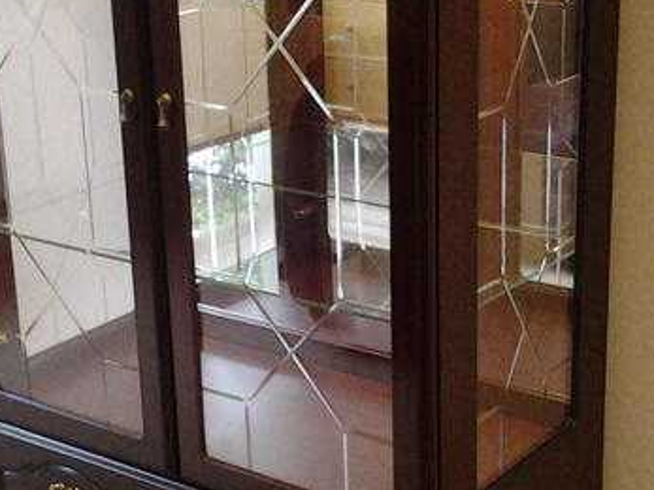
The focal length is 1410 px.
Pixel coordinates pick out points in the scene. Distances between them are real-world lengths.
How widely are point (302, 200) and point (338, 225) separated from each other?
0.06 m

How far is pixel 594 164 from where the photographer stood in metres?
1.78

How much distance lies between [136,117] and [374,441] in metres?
0.49

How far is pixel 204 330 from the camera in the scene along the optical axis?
180cm

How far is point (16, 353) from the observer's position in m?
2.06

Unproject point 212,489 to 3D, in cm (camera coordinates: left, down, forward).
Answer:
(15, 32, 184)

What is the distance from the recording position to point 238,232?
1.76m

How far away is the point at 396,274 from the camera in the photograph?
1.57 meters

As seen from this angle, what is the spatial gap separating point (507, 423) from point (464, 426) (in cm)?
13

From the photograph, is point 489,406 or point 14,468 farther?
point 14,468

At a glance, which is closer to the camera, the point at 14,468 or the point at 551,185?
the point at 551,185

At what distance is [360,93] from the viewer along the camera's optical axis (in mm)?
1581

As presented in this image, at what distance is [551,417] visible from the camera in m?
1.84

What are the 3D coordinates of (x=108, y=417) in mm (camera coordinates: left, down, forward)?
(307, 242, 1960)

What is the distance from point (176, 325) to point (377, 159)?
39 centimetres

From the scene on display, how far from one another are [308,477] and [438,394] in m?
0.26

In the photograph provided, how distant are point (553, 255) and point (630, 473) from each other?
0.39 meters

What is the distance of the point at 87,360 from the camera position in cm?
198

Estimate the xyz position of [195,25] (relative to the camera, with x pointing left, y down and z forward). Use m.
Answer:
(0.16, -0.26, 1.67)

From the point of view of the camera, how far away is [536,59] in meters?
1.66
